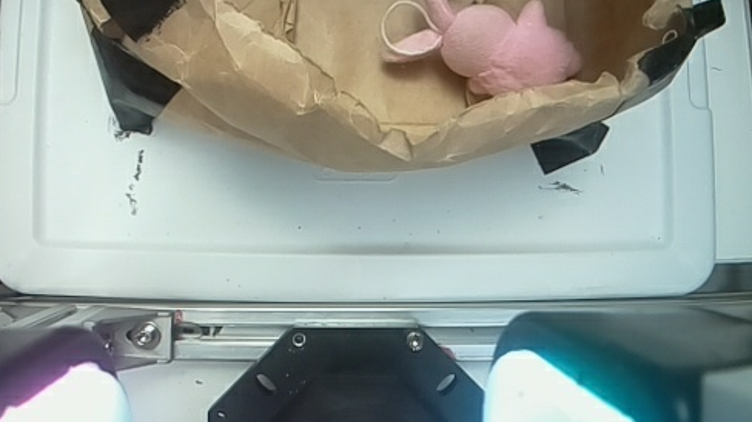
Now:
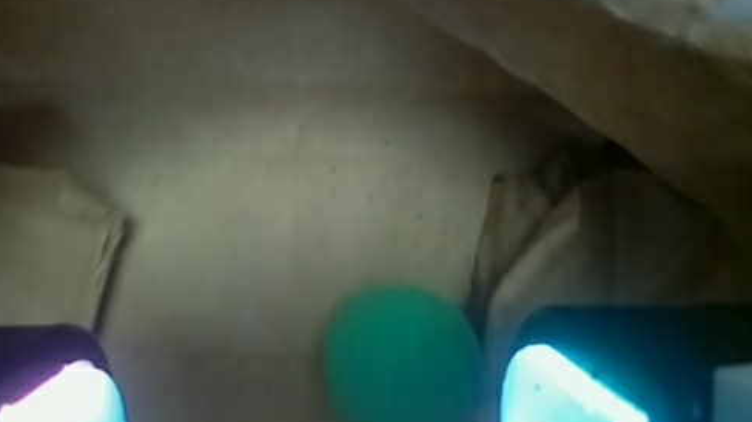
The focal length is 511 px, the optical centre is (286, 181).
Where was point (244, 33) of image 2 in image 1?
out of view
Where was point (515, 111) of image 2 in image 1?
out of view
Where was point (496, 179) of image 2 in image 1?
out of view
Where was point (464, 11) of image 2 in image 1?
out of view
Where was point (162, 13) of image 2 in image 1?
out of view
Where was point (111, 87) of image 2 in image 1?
out of view
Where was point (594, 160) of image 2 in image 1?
out of view
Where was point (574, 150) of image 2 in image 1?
out of view
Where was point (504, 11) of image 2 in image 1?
out of view
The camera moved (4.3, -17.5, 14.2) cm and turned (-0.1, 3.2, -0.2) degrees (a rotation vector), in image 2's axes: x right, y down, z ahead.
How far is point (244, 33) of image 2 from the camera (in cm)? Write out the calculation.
Same point in image 1: out of view, so can't triangulate
Depth ≈ 13.2 cm
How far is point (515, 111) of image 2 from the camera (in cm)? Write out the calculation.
Same point in image 1: out of view, so can't triangulate
Depth ≈ 14.5 cm
